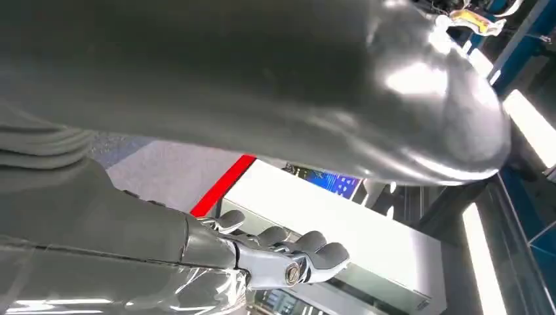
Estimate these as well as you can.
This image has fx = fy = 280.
Prompt: Depth of the point at (498, 21) from the viewer, in metres?
Response: 1.64

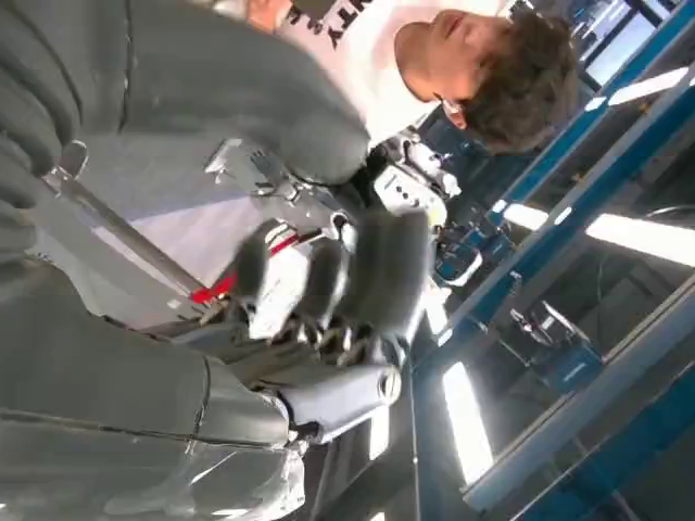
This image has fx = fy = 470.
Prompt: Depth of the point at (501, 481) from the viewer, in metres?
Response: 2.46

